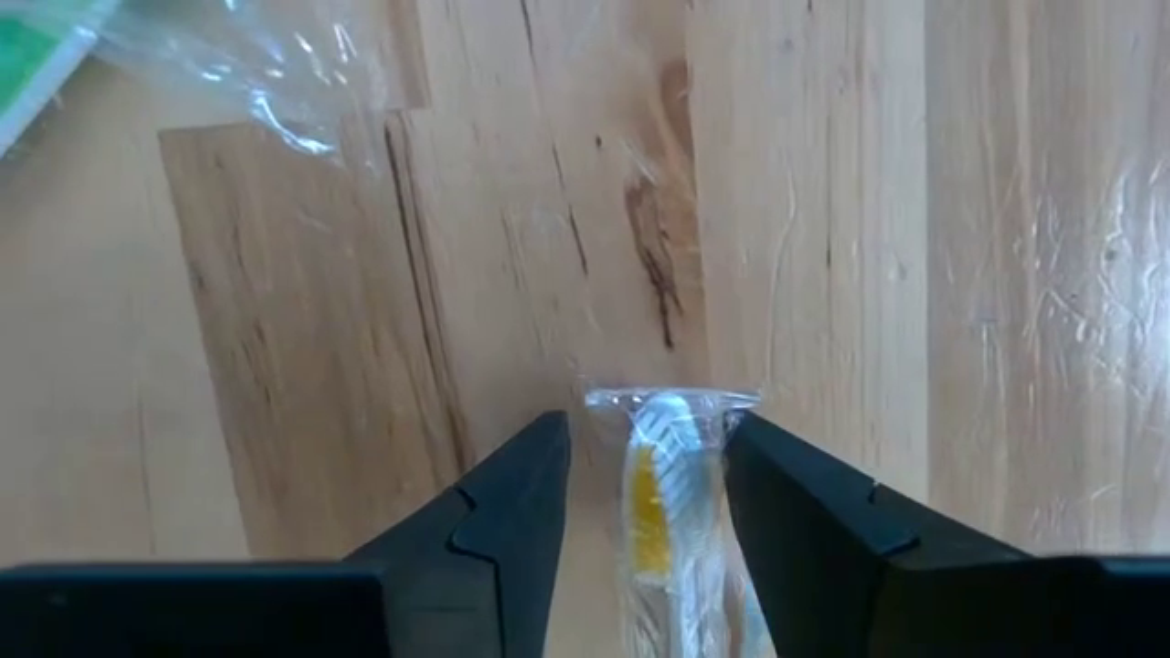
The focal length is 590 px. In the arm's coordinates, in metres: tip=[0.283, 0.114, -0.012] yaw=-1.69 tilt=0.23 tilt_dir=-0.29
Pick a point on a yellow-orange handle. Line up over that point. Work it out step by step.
Yellow-orange handle: pixel (653, 494)
Going straight down, the gripper lands at: (653, 429)
Offset right in the picture ≈ -0.001 m
Offset up in the picture ≈ -0.009 m
Picture right, in the arm's axes = (cos(yaw), sin(yaw)) = (cos(-1.69), sin(-1.69)) = (-0.119, -0.993)
Picture up, in the arm's axes = (-sin(yaw), cos(yaw)) = (0.993, -0.119)
Move = offset right · picture right + offset up · picture up = -0.001 · (-0.119, -0.993) + (-0.009) · (0.993, -0.119) = (-0.009, 0.002) m
Target = tip + move = (0.283, 0.114) + (-0.009, 0.002) = (0.274, 0.116) m
Distance to move = √((-0.009)² + 0.002²) = 0.009 m
Lined up before the move (within 0.02 m)? 0.009 < 0.02, so yes
